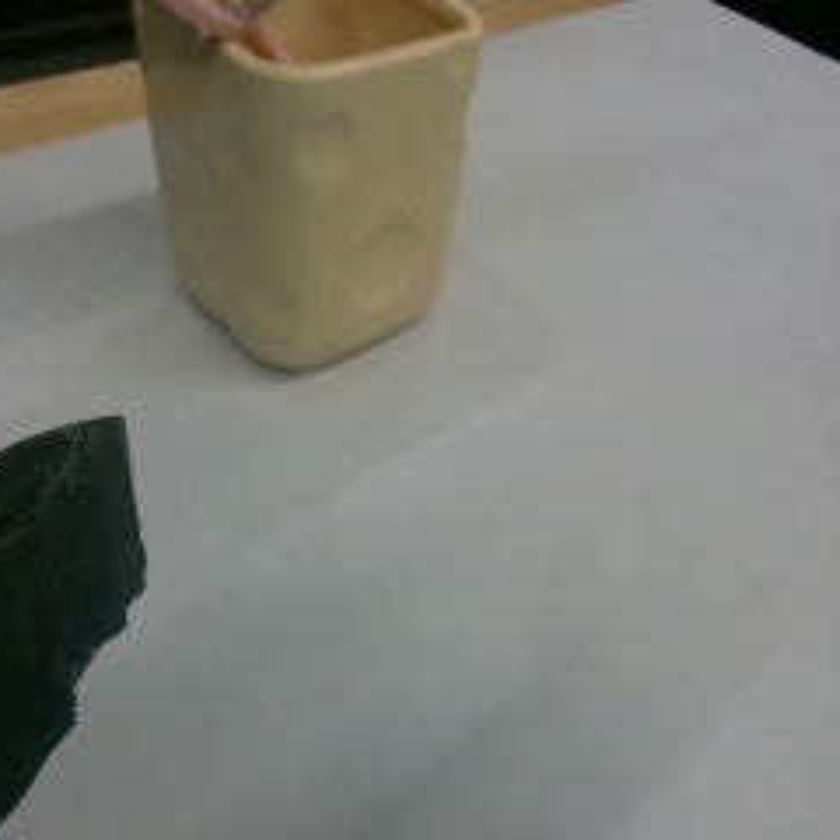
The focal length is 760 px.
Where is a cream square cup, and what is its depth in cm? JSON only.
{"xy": [306, 169], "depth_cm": 20.4}
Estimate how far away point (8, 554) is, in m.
0.064
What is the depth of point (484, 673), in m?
0.206
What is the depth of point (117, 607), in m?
0.079
